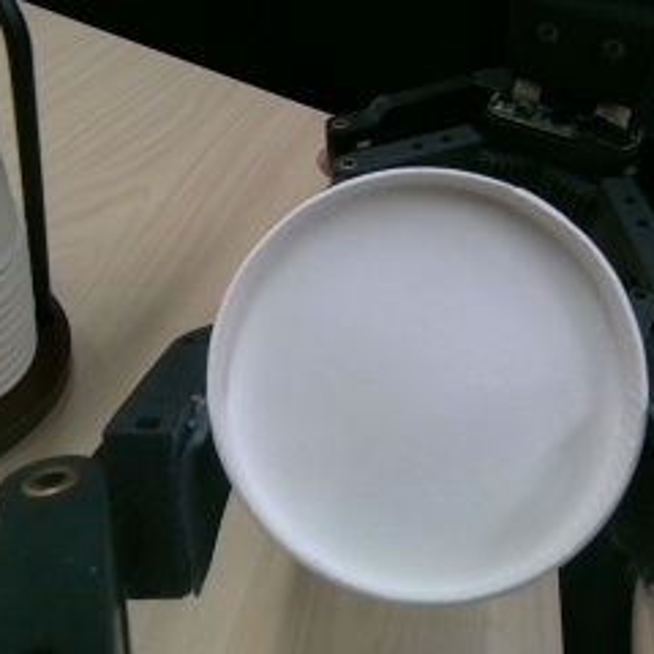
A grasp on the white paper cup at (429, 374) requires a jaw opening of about 57 mm.
